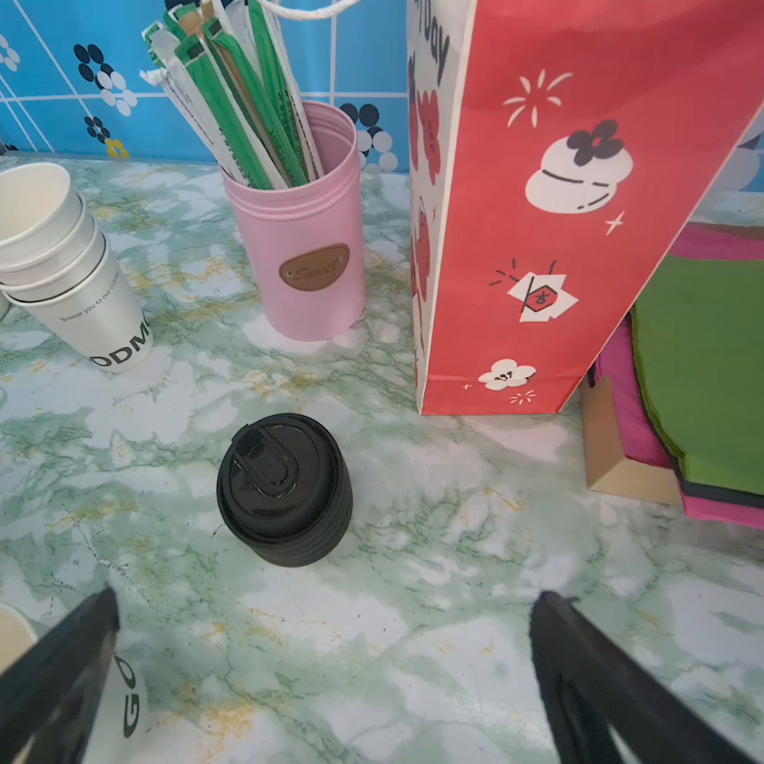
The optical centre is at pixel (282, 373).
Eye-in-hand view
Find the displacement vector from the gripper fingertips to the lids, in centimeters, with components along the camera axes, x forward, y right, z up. (17.8, -2.2, -2.0)
